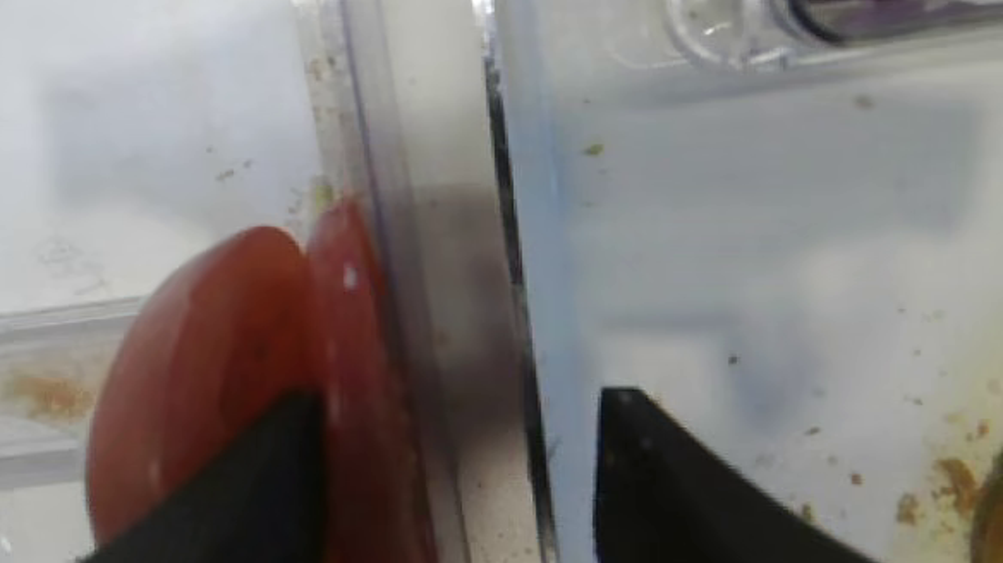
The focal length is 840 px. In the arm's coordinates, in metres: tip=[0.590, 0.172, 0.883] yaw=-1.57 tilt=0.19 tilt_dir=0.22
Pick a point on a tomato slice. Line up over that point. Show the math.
Tomato slice: at (375, 474)
Spot straight below the gripper: (468, 346)
Gap right in the image: about -0.012 m
Gap up in the image: about -0.001 m
Image right, in the arm's axes = (cos(yaw), sin(yaw)) = (cos(-1.57), sin(-1.57)) = (0.001, -1.000)
Image up, in the arm's axes = (-sin(yaw), cos(yaw)) = (1.000, 0.001)
Move = gap right * image right + gap up * image up = -0.012 * (0.001, -1.000) + (-0.001) * (1.000, 0.001) = (-0.001, 0.012) m
New position = tip + move = (0.590, 0.172) + (-0.001, 0.012) = (0.589, 0.184) m
Distance to move = sqrt((-0.001)^2 + 0.012^2) = 0.012 m
Already lined up (within 0.02 m)? 0.012 < 0.02, so yes
